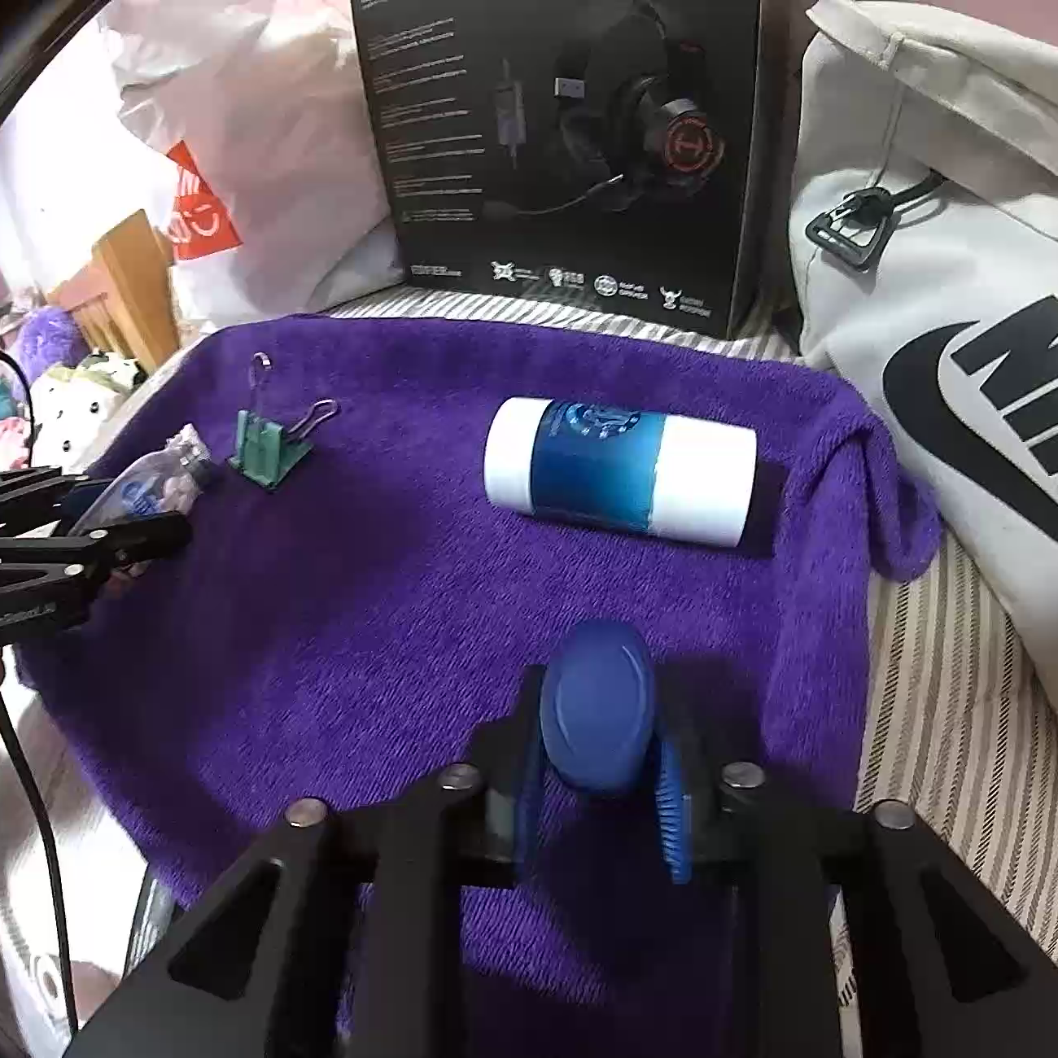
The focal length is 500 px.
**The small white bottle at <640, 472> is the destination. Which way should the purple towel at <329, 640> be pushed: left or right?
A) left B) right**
B) right

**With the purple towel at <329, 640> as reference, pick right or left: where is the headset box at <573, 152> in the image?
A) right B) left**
A) right

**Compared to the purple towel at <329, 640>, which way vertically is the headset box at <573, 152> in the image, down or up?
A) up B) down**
A) up

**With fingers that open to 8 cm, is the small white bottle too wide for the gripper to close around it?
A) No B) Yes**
A) No

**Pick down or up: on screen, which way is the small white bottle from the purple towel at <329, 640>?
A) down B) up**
B) up

